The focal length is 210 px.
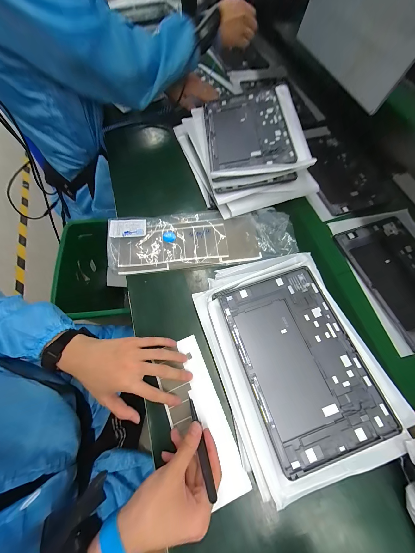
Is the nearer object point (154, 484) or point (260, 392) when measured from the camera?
point (154, 484)

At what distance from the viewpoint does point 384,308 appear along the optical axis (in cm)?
38.7

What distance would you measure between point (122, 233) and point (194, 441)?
0.361 m

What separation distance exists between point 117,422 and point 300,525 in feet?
1.102

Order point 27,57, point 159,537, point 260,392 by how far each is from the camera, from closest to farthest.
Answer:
1. point 159,537
2. point 260,392
3. point 27,57

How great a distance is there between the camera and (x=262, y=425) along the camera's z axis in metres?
0.281

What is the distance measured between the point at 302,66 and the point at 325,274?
3.292 ft

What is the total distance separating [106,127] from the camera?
22.28 inches

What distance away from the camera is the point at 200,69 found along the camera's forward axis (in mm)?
644

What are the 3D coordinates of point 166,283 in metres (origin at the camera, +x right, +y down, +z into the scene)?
(-0.080, 0.013, 0.399)

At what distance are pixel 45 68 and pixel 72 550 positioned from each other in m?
0.736

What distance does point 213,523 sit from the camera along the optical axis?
0.264m

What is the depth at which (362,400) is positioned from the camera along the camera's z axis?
0.942ft

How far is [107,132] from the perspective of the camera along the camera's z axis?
0.571m

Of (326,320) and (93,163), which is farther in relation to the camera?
(93,163)

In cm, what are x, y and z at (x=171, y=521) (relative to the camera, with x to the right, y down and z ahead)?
(-3.7, 25.7, 21.5)

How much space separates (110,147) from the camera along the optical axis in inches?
23.41

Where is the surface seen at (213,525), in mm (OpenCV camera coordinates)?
(7, 320, 265)

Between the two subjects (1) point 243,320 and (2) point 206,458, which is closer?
(2) point 206,458

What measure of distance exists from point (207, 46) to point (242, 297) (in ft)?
1.960

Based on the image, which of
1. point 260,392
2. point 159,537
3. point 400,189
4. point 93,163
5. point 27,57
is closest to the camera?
point 159,537

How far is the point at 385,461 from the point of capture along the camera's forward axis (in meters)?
0.260

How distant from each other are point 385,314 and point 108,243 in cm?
53.5
